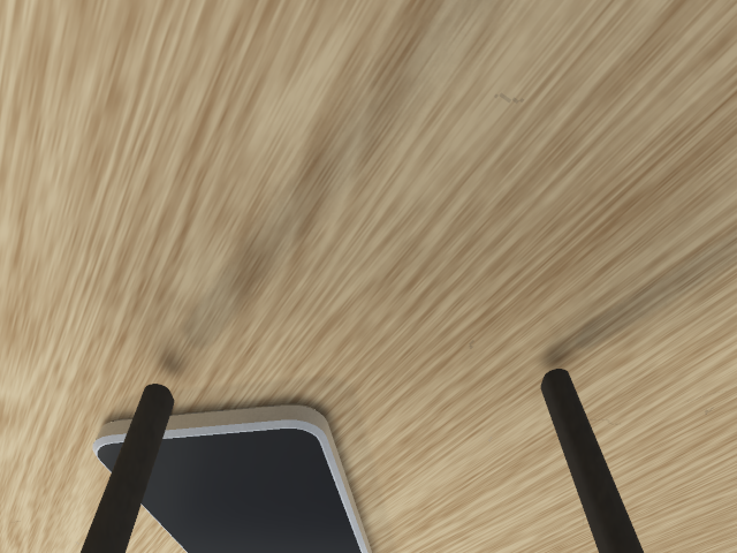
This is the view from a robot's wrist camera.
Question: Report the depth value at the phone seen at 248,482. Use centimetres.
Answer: Roughly 16.0 centimetres from the viewpoint.

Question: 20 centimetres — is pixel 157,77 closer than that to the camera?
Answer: Yes

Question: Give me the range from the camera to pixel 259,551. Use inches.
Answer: 7.7 inches, roughly.

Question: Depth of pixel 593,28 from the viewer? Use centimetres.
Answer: Its depth is about 8.0 centimetres.

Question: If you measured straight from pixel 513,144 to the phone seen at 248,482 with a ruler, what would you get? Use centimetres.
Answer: The distance is about 13.3 centimetres.

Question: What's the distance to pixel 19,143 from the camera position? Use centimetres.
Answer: That's 9.3 centimetres.

